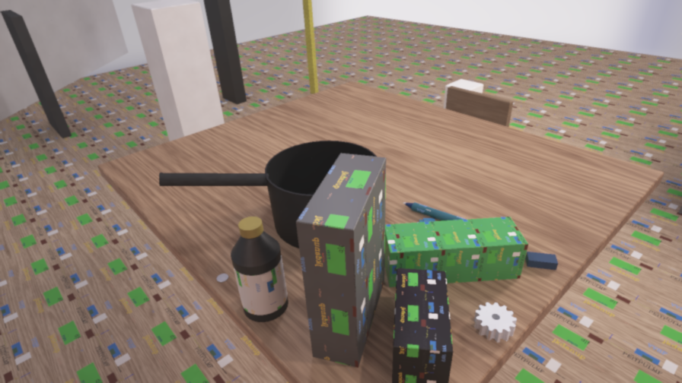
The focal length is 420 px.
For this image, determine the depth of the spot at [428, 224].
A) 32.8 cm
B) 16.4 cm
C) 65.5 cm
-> C
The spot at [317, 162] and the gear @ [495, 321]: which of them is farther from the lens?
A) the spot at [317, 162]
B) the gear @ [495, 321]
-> A
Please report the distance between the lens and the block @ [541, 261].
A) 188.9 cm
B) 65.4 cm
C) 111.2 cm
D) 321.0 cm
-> B
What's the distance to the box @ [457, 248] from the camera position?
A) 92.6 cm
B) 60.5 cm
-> B
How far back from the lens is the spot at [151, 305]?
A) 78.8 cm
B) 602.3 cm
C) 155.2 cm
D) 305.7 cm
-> C
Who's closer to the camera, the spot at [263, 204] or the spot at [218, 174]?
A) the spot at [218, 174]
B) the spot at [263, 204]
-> A
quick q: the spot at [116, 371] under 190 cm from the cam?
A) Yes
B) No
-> A
